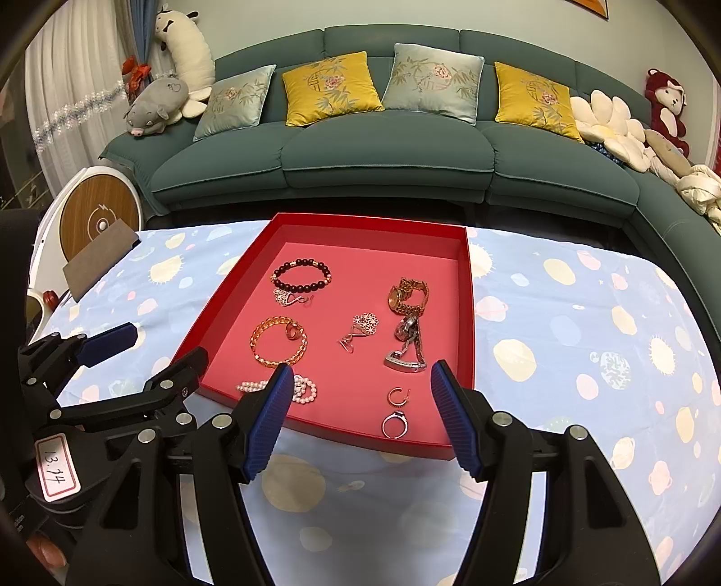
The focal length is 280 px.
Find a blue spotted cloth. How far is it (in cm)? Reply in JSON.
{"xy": [589, 336], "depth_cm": 23.3}
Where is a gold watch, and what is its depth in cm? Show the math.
Position in the image: (399, 294)
Endpoints: (389, 293), (427, 300)
Size in pixels = sqrt((427 - 389)^2 + (300 - 293)^2) = 39 px
Physical size: about 4.2 cm
Depth = focal length * physical size / size in pixels = 280 * 4.2 / 39 = 30.2 cm
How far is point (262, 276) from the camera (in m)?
0.330
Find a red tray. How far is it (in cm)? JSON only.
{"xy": [366, 253], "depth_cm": 35.3}
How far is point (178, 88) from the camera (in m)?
0.896
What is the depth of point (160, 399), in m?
0.093
